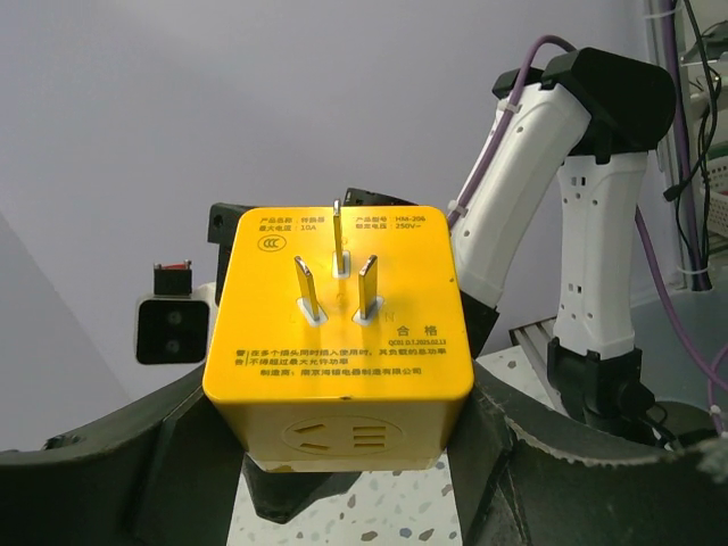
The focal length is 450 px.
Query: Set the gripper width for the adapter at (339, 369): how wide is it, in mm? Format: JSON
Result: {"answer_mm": 59}
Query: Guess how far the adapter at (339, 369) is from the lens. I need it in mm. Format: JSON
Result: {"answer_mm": 98}
